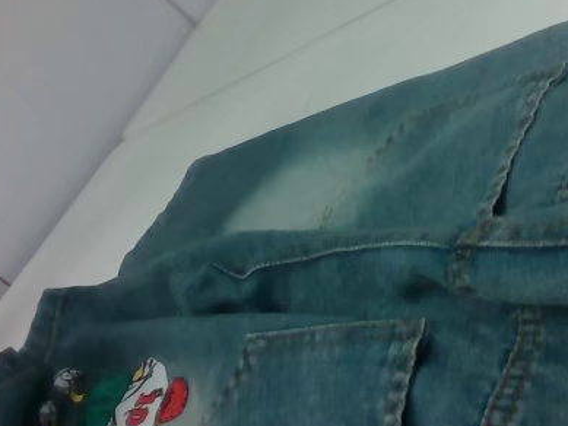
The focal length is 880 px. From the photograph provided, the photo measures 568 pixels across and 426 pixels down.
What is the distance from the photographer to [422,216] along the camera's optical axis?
398 millimetres

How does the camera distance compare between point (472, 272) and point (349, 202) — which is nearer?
point (472, 272)

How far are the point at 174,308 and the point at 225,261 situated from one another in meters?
0.065

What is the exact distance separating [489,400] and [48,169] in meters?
0.754

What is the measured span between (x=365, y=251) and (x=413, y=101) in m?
0.142

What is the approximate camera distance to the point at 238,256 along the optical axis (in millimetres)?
446

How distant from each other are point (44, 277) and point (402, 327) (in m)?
0.577

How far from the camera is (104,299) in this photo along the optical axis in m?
0.574

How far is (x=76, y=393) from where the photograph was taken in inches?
22.71

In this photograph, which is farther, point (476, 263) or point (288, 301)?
point (288, 301)

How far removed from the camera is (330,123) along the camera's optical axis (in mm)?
545

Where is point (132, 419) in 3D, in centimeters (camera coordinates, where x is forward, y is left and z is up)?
(49.8, 8.3, -11.4)

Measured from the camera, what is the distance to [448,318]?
0.327 m

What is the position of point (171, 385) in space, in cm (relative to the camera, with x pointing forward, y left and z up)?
(47.8, 6.0, -9.2)

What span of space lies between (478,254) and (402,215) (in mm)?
98

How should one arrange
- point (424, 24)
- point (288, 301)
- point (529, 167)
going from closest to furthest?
point (529, 167) → point (288, 301) → point (424, 24)

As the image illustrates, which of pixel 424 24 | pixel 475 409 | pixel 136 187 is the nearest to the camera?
pixel 475 409

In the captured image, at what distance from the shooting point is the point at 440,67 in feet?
1.618

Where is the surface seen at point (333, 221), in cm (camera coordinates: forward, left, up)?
(46.6, -2.6, -0.4)

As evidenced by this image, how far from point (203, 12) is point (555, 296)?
864 mm

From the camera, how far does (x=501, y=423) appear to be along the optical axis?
0.915 feet

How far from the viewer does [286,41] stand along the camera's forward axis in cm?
76.0

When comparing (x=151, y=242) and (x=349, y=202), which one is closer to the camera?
(x=349, y=202)
